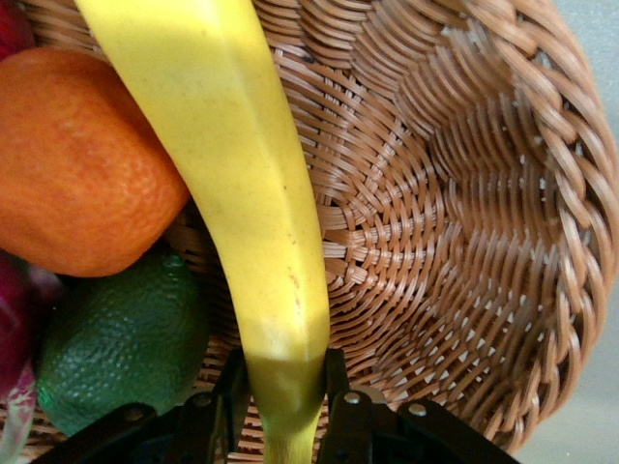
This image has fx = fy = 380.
Let me check the distance from the dark green fruit at 121,338 to the spot at 517,53. [centimetres] Digits only.

15.5

I want to know how far the dark green fruit at 121,338 is from the camera. [centimetres] Digits only.

14.1

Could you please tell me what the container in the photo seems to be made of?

It seems to be made of woven wicker or a similar material.

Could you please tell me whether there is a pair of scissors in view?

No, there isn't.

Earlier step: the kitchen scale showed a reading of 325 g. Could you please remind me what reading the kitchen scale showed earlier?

It showed 325 g.

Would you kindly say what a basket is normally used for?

Holding or carrying things.

